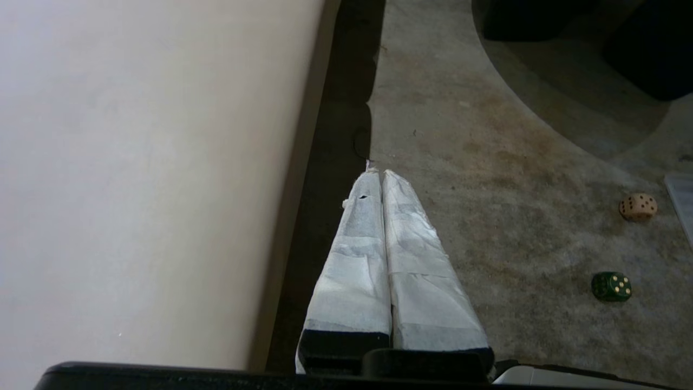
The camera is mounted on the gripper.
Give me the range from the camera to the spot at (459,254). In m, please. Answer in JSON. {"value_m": 0.746}
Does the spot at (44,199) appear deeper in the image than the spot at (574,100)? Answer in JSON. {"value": false}
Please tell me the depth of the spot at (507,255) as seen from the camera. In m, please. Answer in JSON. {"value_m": 0.755}
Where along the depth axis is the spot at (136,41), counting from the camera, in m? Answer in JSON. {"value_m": 0.333}
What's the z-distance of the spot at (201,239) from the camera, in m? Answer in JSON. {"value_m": 0.269}
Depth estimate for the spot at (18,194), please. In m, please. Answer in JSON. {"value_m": 0.262}
